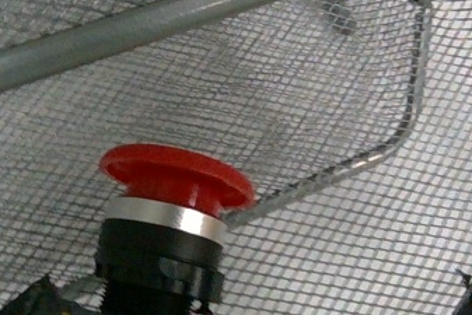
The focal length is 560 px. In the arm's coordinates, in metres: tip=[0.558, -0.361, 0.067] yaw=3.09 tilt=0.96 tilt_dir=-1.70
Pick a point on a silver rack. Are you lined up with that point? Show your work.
Silver rack: at (171, 3)
Going straight down, the gripper lands at: (225, 308)
Offset right in the picture ≈ -0.016 m
Offset up in the picture ≈ 0.063 m
Picture right, in the arm's axes = (cos(yaw), sin(yaw)) = (cos(3.09), sin(3.09)) = (-0.999, 0.052)
Picture up, in the arm's axes = (-sin(yaw), cos(yaw)) = (-0.052, -0.999)
Move = offset right × picture right + offset up × picture up = -0.016 × (-0.999, 0.052) + 0.063 × (-0.052, -0.999) = (0.013, -0.064) m
Goal = tip + move = (0.558, -0.361) + (0.013, -0.064) = (0.571, -0.425) m
Distance to move = √(0.013² + (-0.064)²) = 0.065 m
Lined up (within 0.02 m)? 0.065 ≥ 0.02, so no
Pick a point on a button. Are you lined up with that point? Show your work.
Button: at (160, 283)
Going straight down, the gripper lands at: (225, 308)
Offset right in the picture ≈ -0.015 m
Offset up in the picture ≈ 0.004 m
Picture right, in the arm's axes = (cos(yaw), sin(yaw)) = (cos(3.09), sin(3.09)) = (-0.999, 0.052)
Picture up, in the arm's axes = (-sin(yaw), cos(yaw)) = (-0.052, -0.999)
Move = offset right × picture right + offset up × picture up = -0.015 × (-0.999, 0.052) + 0.004 × (-0.052, -0.999) = (0.015, -0.005) m
Goal = tip + move = (0.558, -0.361) + (0.015, -0.005) = (0.573, -0.366) m
Distance to move = √(0.015² + (-0.005)²) = 0.016 m
Lined up (within 0.02 m)? 0.016 < 0.02, so yes
